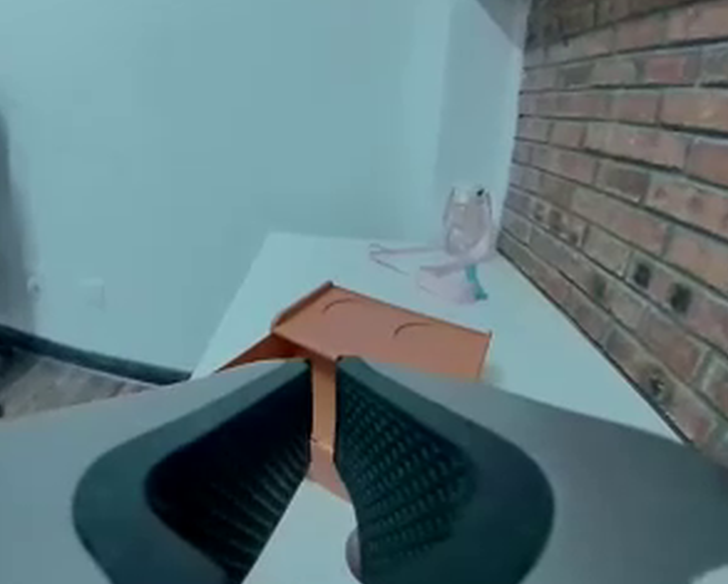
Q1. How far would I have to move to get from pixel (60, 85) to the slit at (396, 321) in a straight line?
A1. 49.4 inches

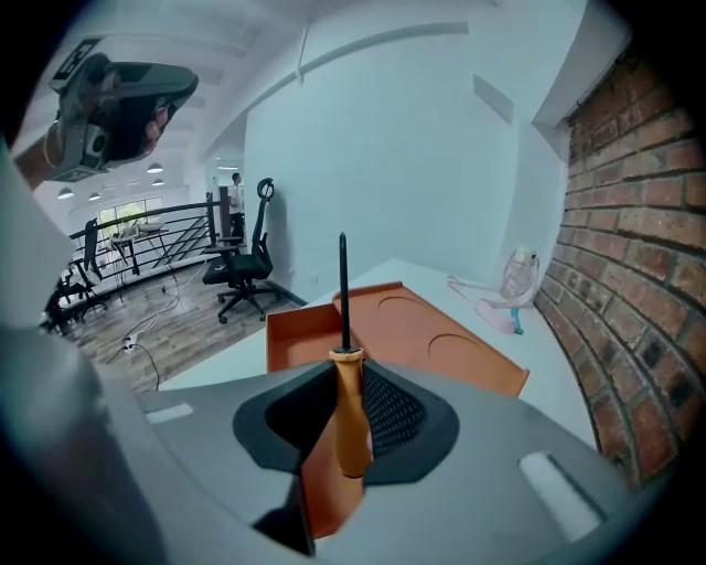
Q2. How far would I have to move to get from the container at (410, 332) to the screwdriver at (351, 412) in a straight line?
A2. 5.0 inches

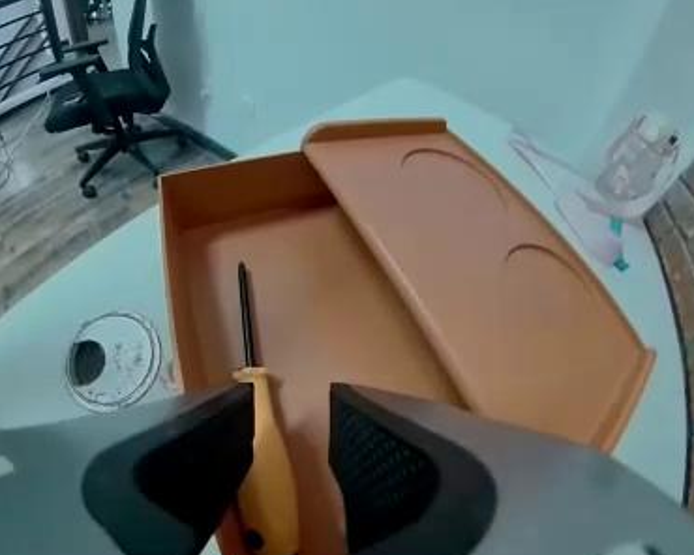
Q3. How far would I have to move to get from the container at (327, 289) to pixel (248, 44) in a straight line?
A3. 44.0 inches

